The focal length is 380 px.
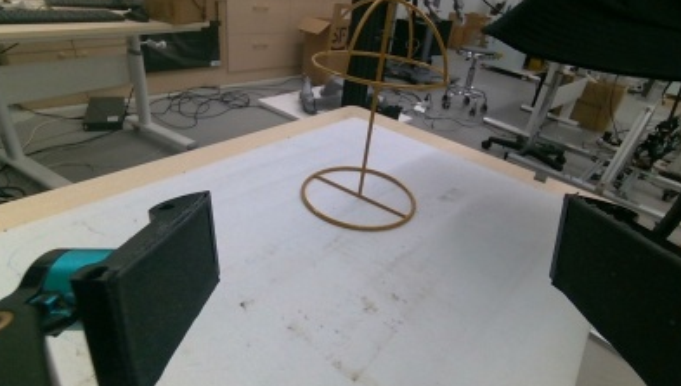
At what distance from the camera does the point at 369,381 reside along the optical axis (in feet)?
0.968

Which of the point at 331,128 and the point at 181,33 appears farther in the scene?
the point at 181,33

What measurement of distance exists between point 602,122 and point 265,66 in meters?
2.887

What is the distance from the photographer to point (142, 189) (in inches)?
19.07

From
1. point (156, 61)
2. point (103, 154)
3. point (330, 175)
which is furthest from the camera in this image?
point (156, 61)

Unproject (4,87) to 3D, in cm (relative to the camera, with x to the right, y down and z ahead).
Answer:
(-129.7, -40.8, 146.2)

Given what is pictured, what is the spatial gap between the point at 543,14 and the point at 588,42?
0.166 ft

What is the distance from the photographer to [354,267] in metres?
0.405

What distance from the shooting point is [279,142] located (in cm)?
65.5

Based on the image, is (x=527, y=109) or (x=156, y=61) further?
(x=527, y=109)

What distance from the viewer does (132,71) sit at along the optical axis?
1824mm

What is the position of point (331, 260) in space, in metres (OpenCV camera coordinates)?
(-0.009, 0.073, 0.410)

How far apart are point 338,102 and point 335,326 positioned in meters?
2.535

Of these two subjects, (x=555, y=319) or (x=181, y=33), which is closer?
(x=555, y=319)

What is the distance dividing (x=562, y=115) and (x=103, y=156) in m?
3.468

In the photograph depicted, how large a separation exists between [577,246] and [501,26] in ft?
1.191

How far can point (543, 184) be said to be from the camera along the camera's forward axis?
0.642 m

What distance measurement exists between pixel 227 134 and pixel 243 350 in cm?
204.6

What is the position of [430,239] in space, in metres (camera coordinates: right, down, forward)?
(0.111, 0.058, 0.464)

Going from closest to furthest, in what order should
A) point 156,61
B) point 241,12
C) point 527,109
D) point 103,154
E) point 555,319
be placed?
point 555,319 < point 103,154 < point 156,61 < point 241,12 < point 527,109

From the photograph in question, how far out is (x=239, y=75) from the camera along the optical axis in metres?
3.051

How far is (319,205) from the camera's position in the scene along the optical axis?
19.65 inches

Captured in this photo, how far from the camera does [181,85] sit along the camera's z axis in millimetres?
2733
